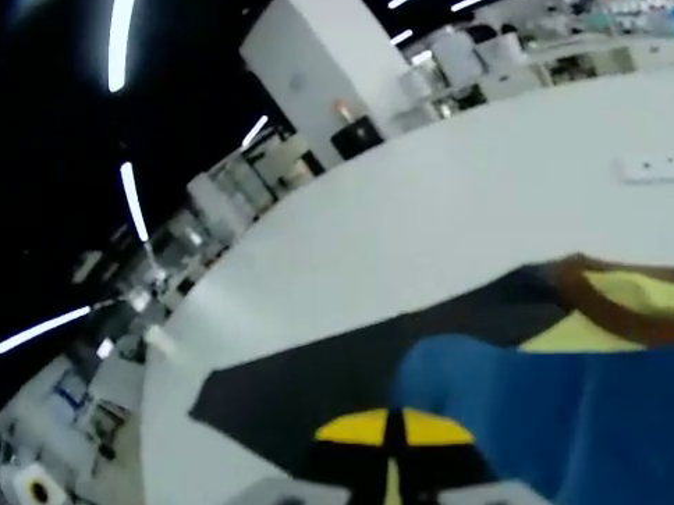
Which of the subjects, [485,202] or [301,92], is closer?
[485,202]

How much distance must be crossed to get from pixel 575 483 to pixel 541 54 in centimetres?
262.1

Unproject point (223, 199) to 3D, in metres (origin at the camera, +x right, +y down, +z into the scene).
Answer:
(-2.328, -1.083, 5.570)

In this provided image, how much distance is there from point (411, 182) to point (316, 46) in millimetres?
2443

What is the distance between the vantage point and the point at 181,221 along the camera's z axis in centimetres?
531.7

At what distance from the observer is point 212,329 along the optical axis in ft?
1.913

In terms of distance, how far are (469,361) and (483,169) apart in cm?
32.1

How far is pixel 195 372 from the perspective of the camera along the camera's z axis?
45.8 cm

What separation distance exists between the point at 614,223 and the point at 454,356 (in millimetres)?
170

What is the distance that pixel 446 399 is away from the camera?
0.460 ft

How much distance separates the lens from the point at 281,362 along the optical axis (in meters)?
0.300

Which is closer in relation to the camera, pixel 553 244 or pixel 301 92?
pixel 553 244

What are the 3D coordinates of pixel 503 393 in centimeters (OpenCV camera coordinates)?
(8.6, 7.5, 12.4)

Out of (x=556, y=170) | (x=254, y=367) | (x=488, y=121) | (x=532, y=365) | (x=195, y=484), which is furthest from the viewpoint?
(x=488, y=121)

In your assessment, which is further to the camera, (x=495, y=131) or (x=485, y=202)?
(x=495, y=131)

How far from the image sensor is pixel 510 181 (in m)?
0.302

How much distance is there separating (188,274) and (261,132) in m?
2.970

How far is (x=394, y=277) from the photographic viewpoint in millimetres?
295

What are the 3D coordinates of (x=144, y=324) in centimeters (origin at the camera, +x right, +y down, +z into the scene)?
(-361.7, 120.4, 441.5)

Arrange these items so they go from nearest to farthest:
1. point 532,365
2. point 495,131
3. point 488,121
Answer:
point 532,365 < point 495,131 < point 488,121

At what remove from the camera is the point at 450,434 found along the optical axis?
0.267 feet

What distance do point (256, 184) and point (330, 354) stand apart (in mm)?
6161

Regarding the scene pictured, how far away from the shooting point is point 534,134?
374 mm
